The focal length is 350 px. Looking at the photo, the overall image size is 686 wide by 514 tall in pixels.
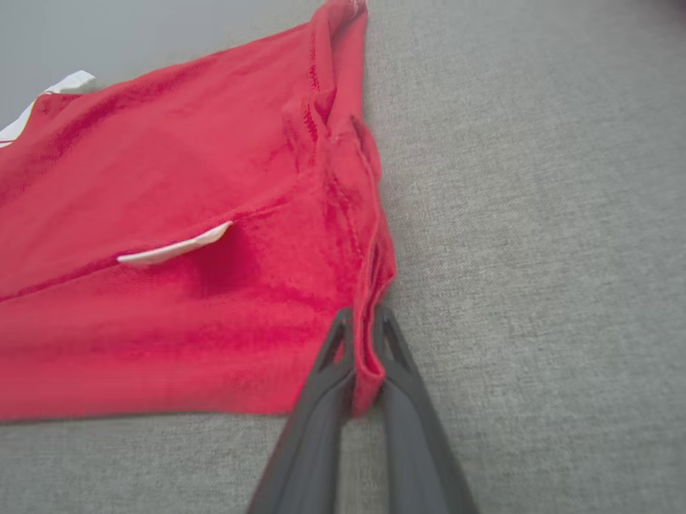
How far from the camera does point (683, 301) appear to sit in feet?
0.307

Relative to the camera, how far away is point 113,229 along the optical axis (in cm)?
18.1

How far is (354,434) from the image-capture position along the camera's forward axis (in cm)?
10.2

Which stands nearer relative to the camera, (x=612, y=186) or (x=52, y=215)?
(x=612, y=186)

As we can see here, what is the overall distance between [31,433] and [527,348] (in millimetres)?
200

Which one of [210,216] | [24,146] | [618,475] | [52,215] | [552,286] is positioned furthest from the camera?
[24,146]

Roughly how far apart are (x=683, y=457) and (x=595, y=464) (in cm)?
2.0

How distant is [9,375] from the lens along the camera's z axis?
0.508ft

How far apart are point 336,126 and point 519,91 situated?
0.083m

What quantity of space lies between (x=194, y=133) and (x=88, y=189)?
68mm

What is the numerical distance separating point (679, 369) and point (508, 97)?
125 millimetres

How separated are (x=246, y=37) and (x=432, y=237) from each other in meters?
0.223

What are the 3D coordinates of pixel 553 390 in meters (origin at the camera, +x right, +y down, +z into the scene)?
(0.059, 0.038, 0.094)

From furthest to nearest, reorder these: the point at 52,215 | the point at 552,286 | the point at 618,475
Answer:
the point at 52,215
the point at 552,286
the point at 618,475

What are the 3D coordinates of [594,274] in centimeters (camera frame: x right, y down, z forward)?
(7.8, 0.5, 10.5)

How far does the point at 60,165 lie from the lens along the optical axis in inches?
9.20

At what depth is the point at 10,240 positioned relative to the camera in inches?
8.02

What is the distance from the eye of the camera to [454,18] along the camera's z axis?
0.211 metres

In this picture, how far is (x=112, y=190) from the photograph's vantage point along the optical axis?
197 millimetres

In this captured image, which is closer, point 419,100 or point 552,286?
point 552,286

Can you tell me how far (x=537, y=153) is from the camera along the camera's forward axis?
135mm

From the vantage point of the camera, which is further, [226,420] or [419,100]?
[419,100]

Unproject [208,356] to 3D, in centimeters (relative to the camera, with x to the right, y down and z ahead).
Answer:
(-5.1, 3.8, 13.2)
